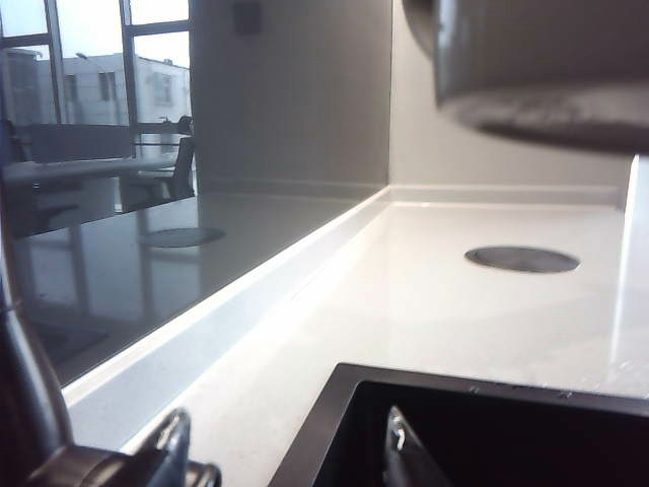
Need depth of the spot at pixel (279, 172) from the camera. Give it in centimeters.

Depth: 59.0 cm.

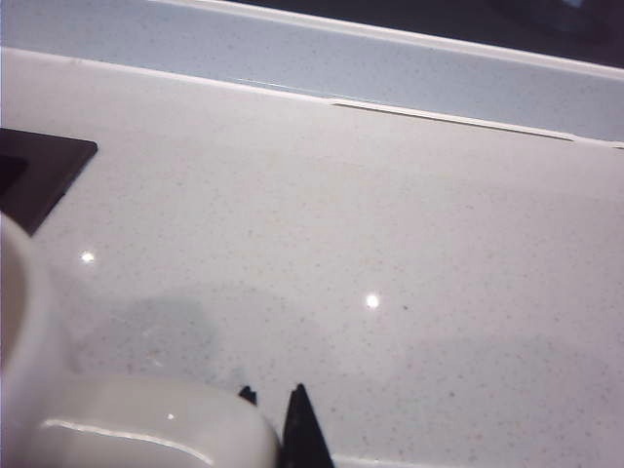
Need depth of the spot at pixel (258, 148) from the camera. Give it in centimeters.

Depth: 28.0 cm.

